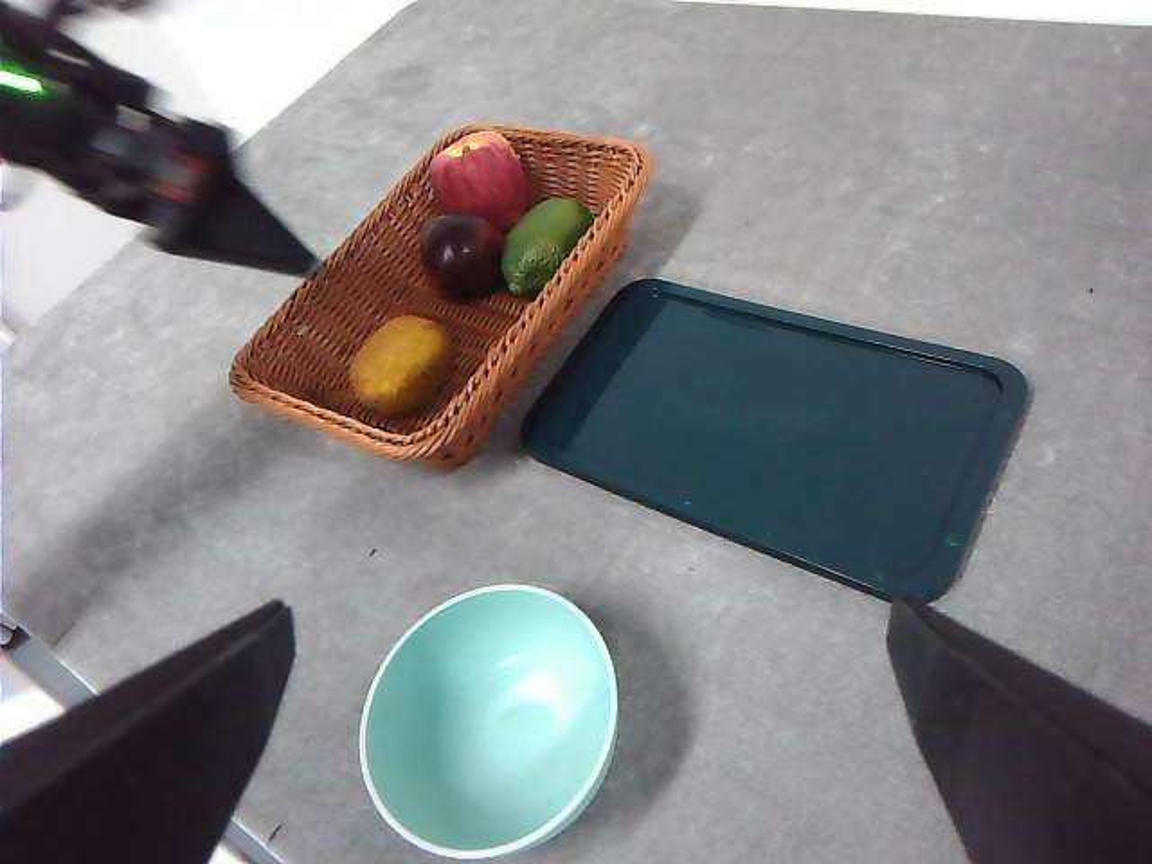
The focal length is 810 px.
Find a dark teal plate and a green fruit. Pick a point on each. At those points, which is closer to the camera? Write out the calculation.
Dark teal plate: pixel (841, 449), depth ≈ 45.5 cm
Green fruit: pixel (549, 229), depth ≈ 54.7 cm
Depths: 45.5 < 54.7
Closer: dark teal plate
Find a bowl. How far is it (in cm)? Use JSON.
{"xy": [490, 706], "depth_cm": 41.2}
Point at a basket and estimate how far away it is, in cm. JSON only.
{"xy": [290, 369], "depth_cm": 56.2}
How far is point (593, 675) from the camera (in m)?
0.387
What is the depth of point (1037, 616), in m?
0.381
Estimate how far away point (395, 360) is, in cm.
52.3
